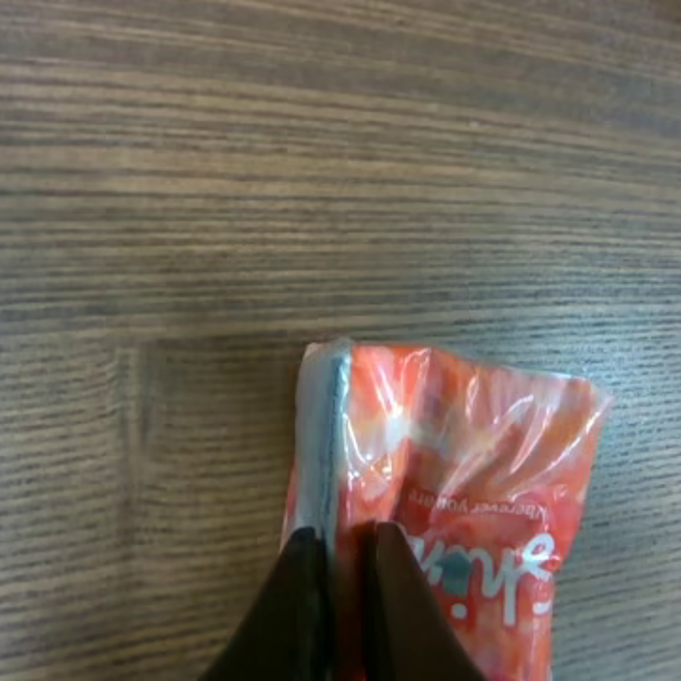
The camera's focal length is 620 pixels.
the red-orange packet at 447,441 horizontal offset from tool tip = right: 0.017 metres
gripper advance to level with the red-orange packet at 447,441 = 0.015 metres
Tool tip up/down in camera frame to the red-orange packet at 447,441 = up
